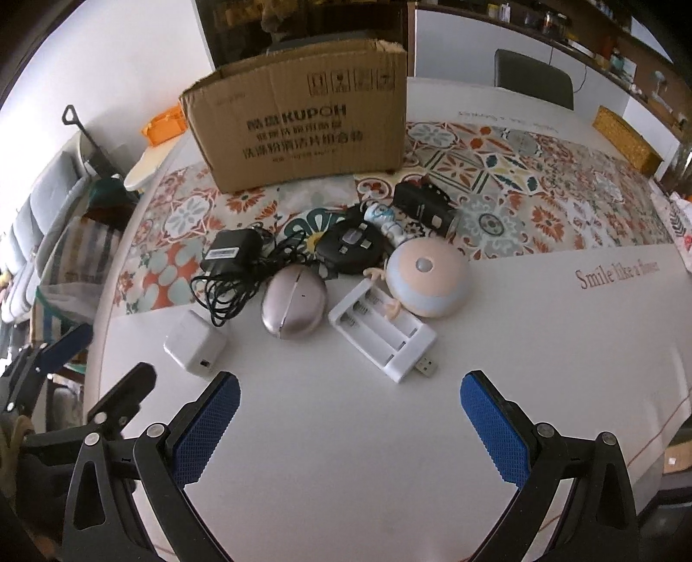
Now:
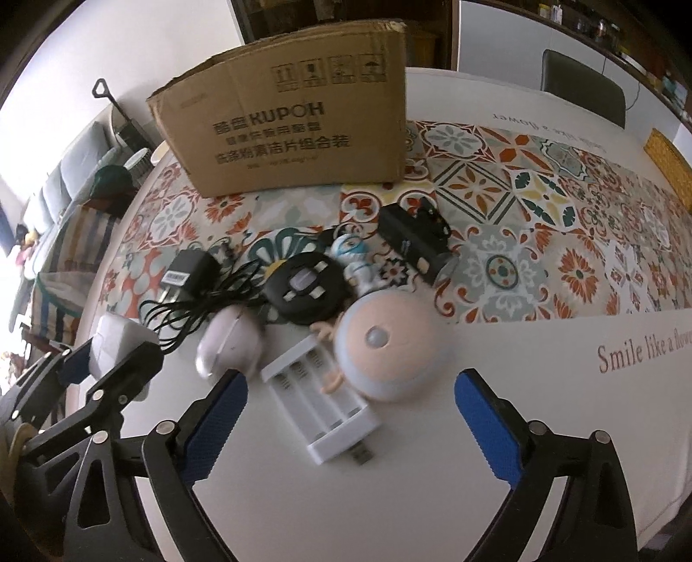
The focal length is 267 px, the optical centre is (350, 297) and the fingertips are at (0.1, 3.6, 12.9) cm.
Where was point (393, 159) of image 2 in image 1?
[396, 150]
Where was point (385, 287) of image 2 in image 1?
[413, 238]
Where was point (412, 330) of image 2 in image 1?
[446, 258]
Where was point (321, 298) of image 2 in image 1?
[370, 248]
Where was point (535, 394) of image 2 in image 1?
[536, 304]
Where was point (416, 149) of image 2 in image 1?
[405, 144]
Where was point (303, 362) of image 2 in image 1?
[362, 301]
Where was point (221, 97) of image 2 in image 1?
[257, 97]
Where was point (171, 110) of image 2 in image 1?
[207, 106]
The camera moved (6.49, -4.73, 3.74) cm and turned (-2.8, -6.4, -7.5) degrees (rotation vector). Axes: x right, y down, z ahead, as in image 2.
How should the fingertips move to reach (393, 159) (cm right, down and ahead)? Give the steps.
In image 1: (396, 150)
Lens distortion: too large to triangulate
Depth by eye ≈ 20.9 cm
Right of the camera ≈ 3.8 cm
Down from the camera ≈ -12.1 cm
Offset = (right, down, depth) - fingertips = (3.8, -12.1, 20.9) - (0.1, 3.6, 12.9) = (3.7, -15.7, 8.0) cm
If I closed now, would that point be between the fingertips? no
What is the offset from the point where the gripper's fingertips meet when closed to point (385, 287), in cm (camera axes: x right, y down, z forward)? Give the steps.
In image 1: (413, 238)
Lens distortion: small
Without the rotation = (413, 238) rotated by (2.8, 6.4, 7.5) degrees = (455, 233)
Parallax in x = 455 - 385 = 70 px
Pixels from centre = 455 - 350 = 105 px
Depth = (focal length · move right - pixels from centre · move ahead) / parallax = (267 · 6.49 - 105 · 3.74) / 70 = (1732.83 - 392.7) / 70 = 1340.13 / 70 = 19.1 cm
Right of the camera = (x - centre x) · depth / focal length = (385 - 350) · 19.1 / 267 = 2.5 cm
Down from the camera = (y - centre y) · depth / focal length = (287 - 297) · 19.1 / 267 = -0.7 cm
Offset = (right, down, depth) - fingertips = (2.5, -0.7, 19.1) - (0.1, 3.6, 12.9) = (2.4, -4.3, 6.2) cm
If I closed now, would that point be between the fingertips? no
